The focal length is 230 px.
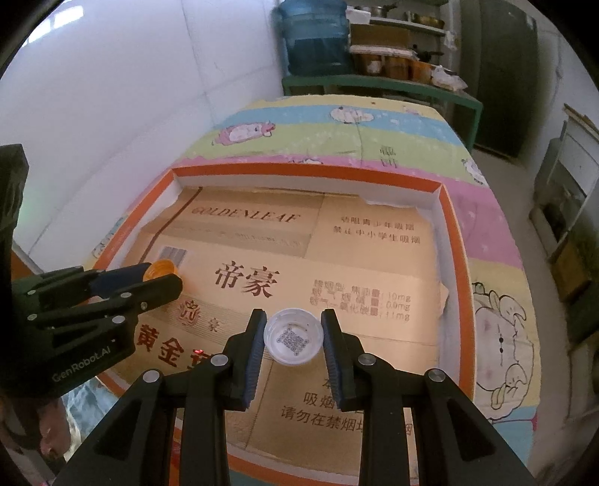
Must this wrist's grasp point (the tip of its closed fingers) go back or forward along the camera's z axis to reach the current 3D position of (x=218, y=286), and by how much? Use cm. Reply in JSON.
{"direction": "forward", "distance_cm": 3.4}

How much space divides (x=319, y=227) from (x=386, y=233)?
56 millimetres

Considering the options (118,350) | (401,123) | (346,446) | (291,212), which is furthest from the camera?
(401,123)

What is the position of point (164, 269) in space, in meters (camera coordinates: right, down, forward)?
(-0.102, 0.010, 0.161)

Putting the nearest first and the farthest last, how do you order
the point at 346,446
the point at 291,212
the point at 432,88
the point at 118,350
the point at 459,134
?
the point at 118,350
the point at 346,446
the point at 291,212
the point at 432,88
the point at 459,134

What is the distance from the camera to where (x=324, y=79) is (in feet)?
2.25

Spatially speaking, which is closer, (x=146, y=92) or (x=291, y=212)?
(x=291, y=212)

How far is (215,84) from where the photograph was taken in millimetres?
399

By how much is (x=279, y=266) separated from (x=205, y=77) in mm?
480

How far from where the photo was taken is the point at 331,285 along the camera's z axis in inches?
6.08

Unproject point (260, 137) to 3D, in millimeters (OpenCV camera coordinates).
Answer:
(-55, -193, 337)

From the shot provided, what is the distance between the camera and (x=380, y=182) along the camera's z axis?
19.1 cm

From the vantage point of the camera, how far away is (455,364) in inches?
3.87

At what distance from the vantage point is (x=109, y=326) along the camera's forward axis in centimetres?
7.2

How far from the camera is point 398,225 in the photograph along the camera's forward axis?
0.593ft

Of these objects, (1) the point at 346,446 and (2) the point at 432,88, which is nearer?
(1) the point at 346,446

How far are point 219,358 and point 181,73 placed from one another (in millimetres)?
487

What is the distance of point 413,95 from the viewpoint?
3.928ft

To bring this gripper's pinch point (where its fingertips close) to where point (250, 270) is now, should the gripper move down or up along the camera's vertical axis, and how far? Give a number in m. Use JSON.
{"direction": "up", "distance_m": 0.026}

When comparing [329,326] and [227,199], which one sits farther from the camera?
[227,199]

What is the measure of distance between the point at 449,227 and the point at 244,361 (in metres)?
0.17

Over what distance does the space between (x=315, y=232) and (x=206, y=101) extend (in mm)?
435

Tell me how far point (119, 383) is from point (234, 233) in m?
0.16

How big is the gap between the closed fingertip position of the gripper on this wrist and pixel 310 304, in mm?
21

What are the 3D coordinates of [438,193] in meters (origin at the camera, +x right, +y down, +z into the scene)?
(0.129, -0.056, 0.173)

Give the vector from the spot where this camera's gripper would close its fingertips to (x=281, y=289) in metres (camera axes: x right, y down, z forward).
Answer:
(-0.010, -0.014, 0.027)

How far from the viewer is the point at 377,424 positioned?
0.04 meters
